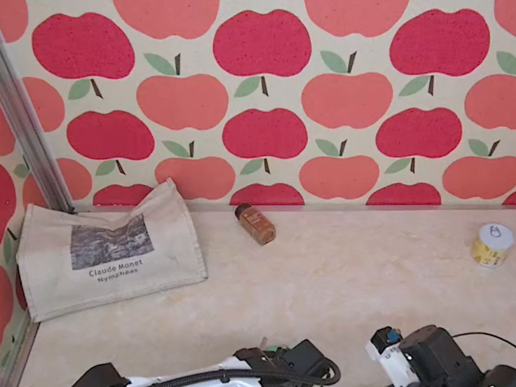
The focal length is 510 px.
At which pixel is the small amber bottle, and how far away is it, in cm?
(254, 221), 116.2 cm
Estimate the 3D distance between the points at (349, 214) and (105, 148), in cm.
58.6
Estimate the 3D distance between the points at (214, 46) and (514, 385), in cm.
78.8
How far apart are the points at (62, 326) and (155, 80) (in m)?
0.532
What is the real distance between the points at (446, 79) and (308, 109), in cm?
28.5
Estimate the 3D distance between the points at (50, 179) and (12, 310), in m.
0.318
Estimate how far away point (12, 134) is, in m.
1.082
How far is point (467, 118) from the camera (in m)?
1.104
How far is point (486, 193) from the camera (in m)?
1.250
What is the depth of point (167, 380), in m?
0.527
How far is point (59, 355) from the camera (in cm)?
99.8
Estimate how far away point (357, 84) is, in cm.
104.3
